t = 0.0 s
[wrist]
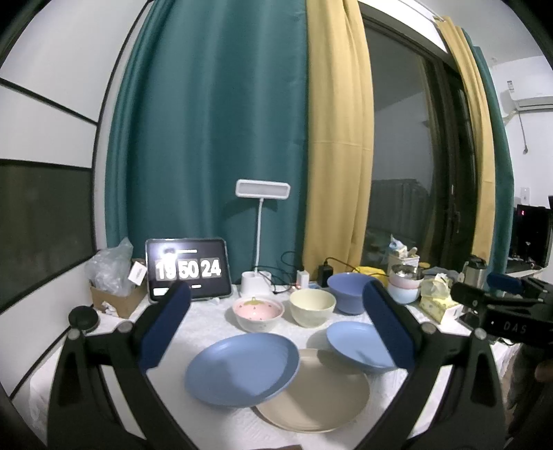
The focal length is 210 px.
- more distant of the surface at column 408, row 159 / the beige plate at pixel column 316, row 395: surface at column 408, row 159
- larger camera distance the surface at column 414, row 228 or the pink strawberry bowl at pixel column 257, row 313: surface at column 414, row 228
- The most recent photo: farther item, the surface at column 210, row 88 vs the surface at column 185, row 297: surface at column 210, row 88
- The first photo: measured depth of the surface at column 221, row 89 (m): 0.571
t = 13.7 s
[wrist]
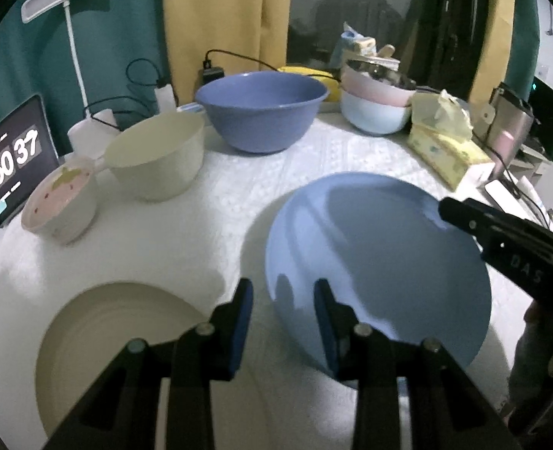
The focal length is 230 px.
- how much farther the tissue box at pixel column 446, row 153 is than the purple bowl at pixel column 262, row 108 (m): 0.037
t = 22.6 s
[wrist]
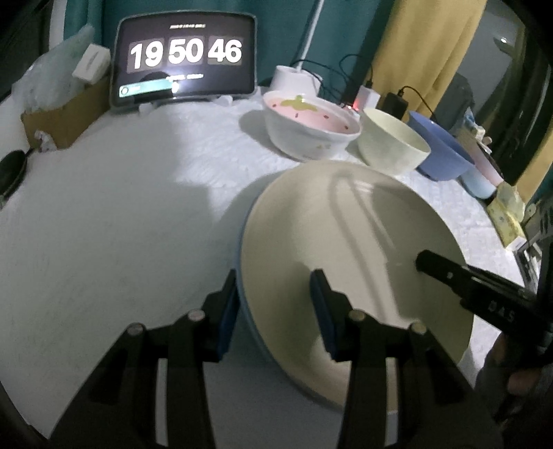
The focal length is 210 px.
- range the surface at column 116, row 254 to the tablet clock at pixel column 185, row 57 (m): 0.308
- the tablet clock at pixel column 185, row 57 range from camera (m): 0.236
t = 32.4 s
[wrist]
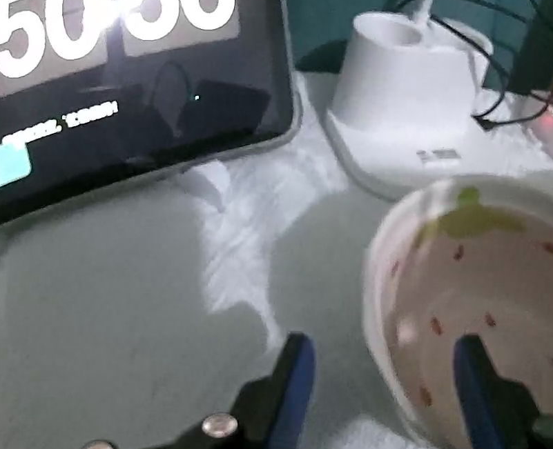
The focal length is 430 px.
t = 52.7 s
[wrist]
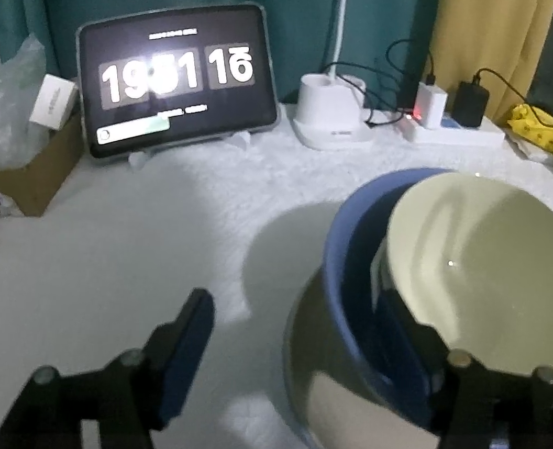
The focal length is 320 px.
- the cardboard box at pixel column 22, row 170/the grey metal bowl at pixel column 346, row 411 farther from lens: cardboard box
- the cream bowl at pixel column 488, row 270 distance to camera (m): 0.164
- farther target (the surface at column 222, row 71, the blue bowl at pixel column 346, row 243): surface at column 222, row 71
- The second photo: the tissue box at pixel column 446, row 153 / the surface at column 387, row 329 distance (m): 0.247
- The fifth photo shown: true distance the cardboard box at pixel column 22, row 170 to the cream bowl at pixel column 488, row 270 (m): 0.397
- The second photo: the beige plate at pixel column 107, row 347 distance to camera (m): 0.128
